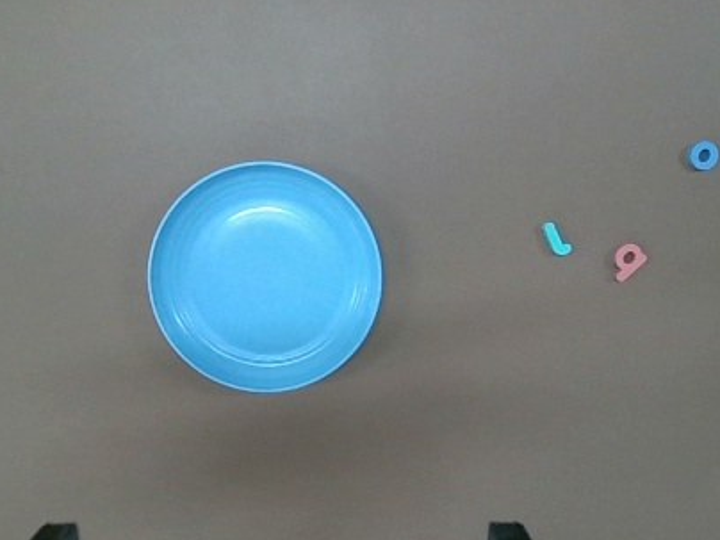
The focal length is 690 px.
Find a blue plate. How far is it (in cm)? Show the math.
Pixel: (262, 277)
Endpoints: (148, 277), (380, 277)
Span in the image = 380 − 148 = 232 px
Physical span ≈ 19.6 cm
Distance from the camera = focal length × physical span ÷ span in the image = 690 × 19.6 ÷ 232 = 58.3 cm
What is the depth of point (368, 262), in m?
0.589
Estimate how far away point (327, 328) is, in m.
0.606
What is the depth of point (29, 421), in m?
0.619
